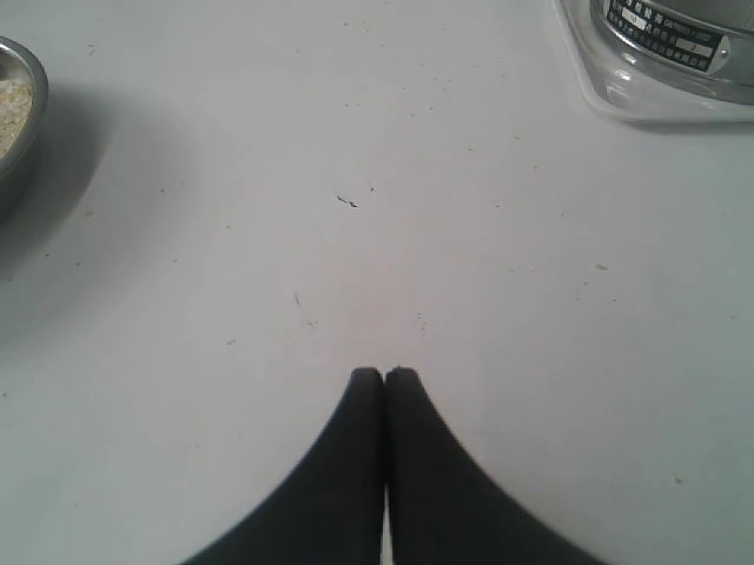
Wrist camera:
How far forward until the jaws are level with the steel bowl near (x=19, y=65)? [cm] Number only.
27.5

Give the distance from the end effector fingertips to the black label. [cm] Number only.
32.9

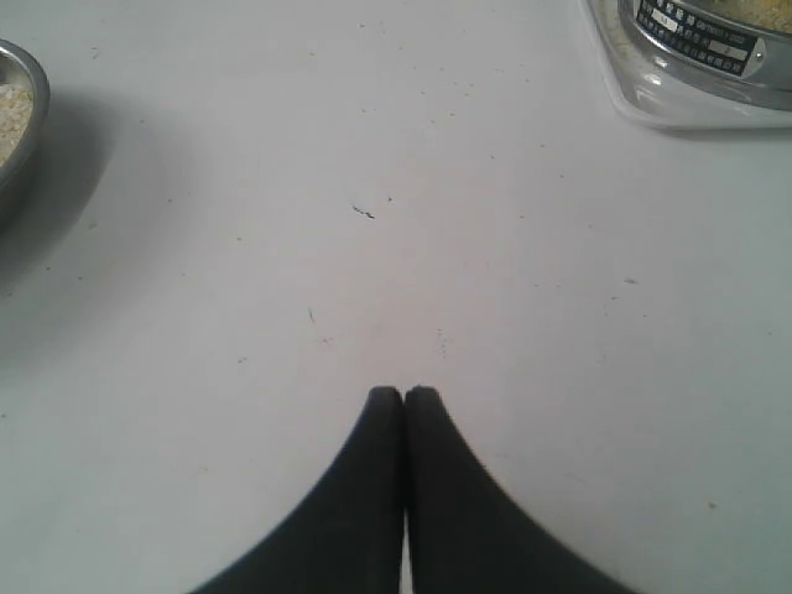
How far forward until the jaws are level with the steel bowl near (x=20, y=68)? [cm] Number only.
27.3

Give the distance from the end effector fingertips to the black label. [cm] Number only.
33.0

